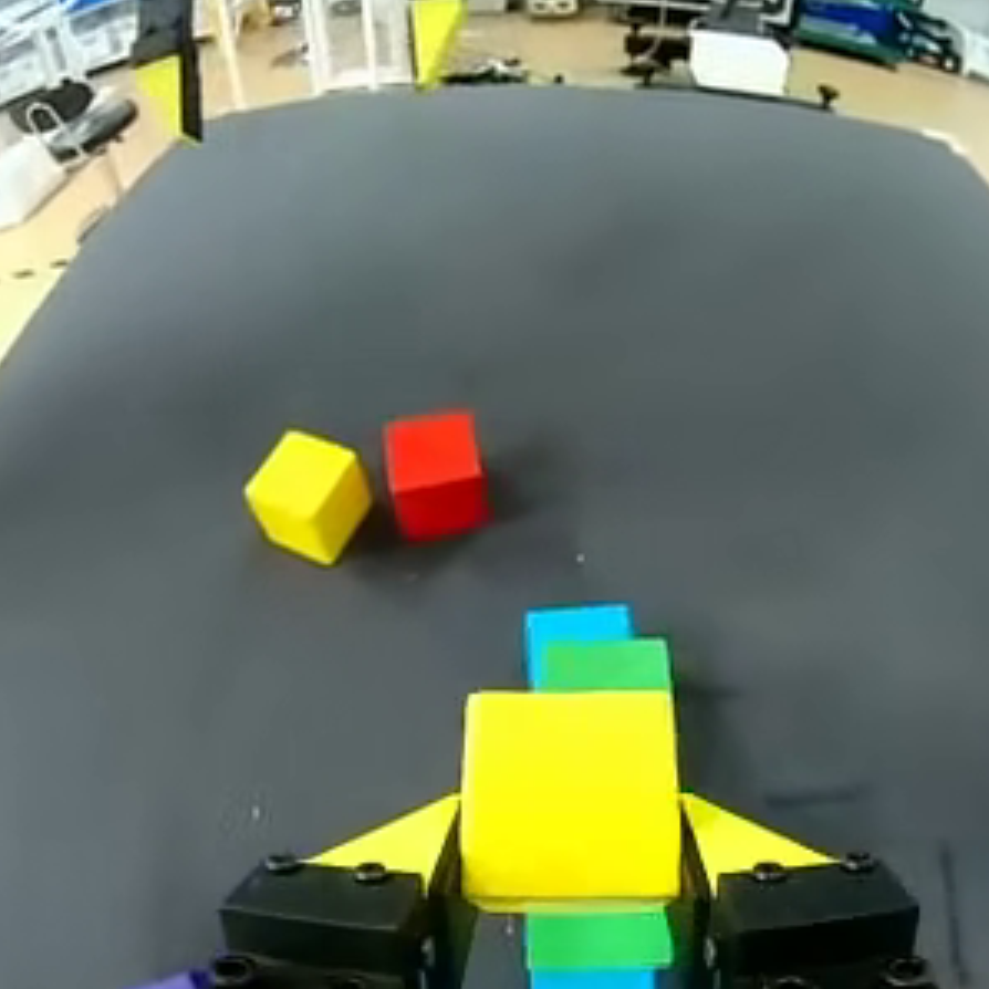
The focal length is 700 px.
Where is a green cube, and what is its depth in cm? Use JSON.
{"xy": [579, 665], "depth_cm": 16.1}
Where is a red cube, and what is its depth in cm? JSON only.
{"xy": [429, 456], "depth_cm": 23.0}
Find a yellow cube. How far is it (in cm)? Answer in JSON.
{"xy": [303, 492], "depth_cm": 21.8}
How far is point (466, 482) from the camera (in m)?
0.229
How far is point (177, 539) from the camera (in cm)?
24.0
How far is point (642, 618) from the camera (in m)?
0.234
